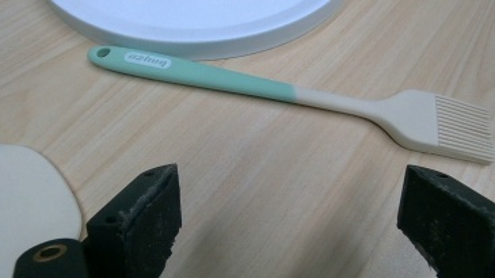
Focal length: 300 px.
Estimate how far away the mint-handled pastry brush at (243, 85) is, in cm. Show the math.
True span ≈ 20.3 cm
Endpoints: (88, 54), (489, 135)
Span in the image = sqrt((489 - 88)^2 + (135 - 54)^2) = 409 px
Depth = focal length * true span / span in the image = 300 * 20.3 / 409 = 14.9 cm
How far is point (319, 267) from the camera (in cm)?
11.5
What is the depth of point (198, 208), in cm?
12.3
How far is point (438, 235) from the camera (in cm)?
7.9
